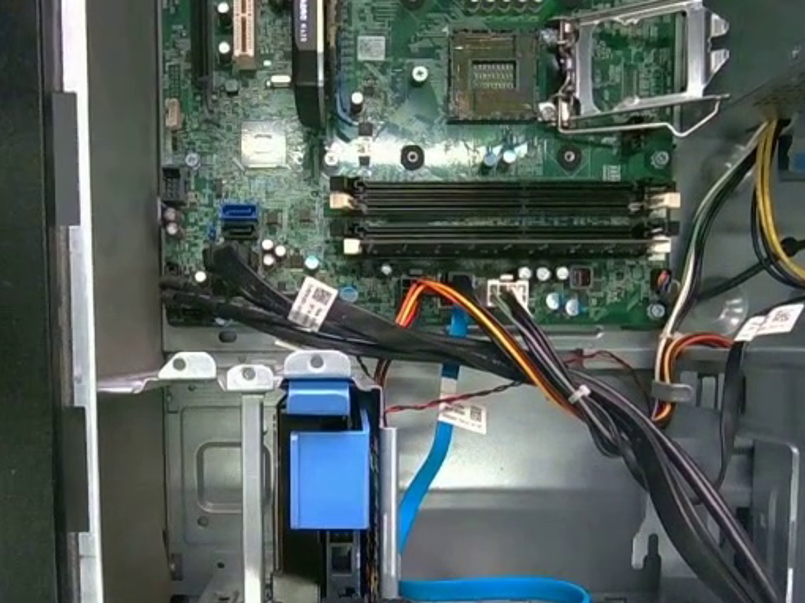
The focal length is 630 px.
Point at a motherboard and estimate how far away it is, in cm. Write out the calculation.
Location: (374, 146)
Endpoints: (161, 164), (670, 164)
Apparent size = 670 - 161 = 509 px
True size: about 24.3 cm
Depth = focal length * true size / apparent size = 630 * 24.3 / 509 = 30.1 cm
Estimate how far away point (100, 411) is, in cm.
16.2
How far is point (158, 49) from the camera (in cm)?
29.5
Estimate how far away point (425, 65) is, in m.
0.297
